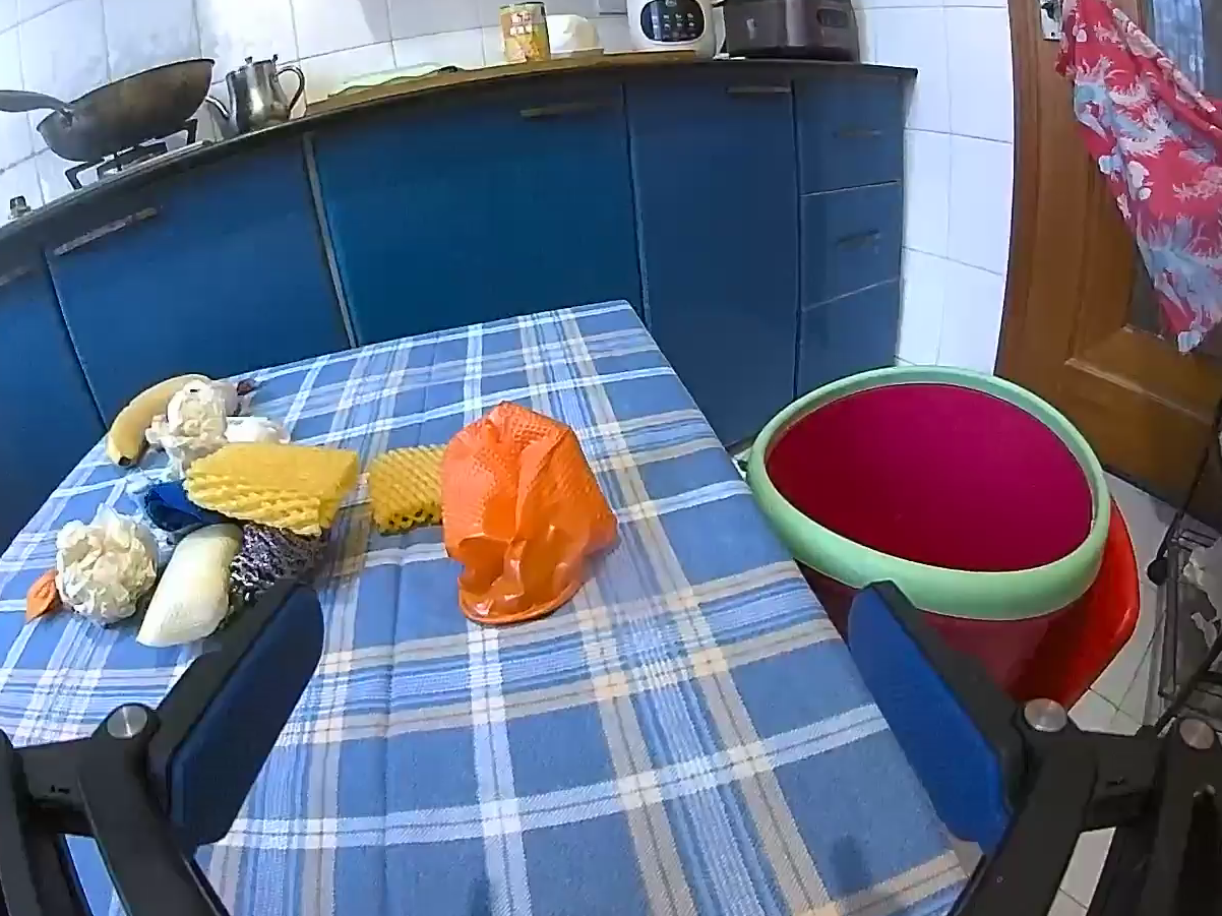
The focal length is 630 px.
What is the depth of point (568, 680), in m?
0.229
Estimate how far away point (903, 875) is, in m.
0.134
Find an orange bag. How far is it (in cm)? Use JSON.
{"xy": [525, 509], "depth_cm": 26.9}
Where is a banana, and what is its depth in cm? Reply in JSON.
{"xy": [124, 440], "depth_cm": 42.4}
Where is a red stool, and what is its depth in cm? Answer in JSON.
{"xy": [1090, 632], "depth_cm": 29.5}
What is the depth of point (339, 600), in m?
0.279
